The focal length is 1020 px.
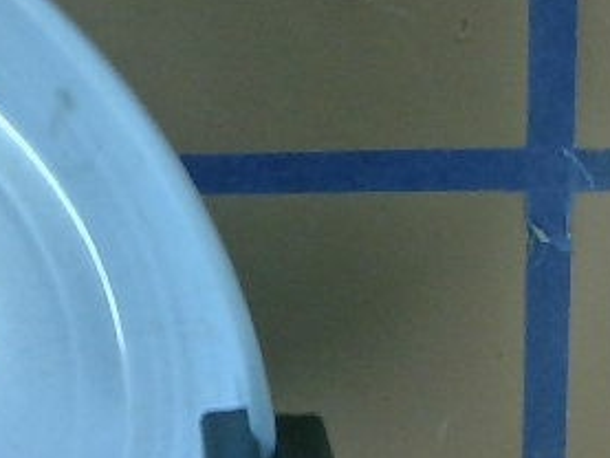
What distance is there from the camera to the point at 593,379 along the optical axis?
0.251 metres

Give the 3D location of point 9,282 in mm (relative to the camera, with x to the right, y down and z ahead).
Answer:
(-48, 9, 164)

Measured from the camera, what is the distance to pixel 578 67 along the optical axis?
0.224 m

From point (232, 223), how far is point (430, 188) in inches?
1.82

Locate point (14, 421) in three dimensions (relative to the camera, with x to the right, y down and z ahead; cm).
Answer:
(-4.9, 3.2, 17.2)

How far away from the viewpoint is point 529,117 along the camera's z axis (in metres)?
0.229

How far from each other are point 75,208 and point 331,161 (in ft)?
0.288

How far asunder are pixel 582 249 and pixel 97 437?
12.2cm

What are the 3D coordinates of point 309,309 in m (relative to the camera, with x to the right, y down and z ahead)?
(0.001, 0.019, 0.248)

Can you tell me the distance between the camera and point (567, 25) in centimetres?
22.1

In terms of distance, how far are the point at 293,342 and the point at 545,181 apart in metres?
0.070

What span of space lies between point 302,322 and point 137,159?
0.349 ft

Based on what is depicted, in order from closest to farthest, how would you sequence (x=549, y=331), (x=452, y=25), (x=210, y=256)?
(x=210, y=256) < (x=452, y=25) < (x=549, y=331)

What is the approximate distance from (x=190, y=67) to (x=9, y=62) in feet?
0.262

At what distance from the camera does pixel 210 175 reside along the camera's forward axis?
0.778 ft

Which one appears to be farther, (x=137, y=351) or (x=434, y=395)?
(x=434, y=395)

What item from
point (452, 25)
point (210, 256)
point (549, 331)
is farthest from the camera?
point (549, 331)

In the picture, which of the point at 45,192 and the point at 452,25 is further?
the point at 452,25

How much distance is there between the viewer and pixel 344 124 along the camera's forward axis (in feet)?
0.759

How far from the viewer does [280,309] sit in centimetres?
24.9

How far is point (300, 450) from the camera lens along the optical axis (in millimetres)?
146

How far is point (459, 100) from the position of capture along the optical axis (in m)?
0.228
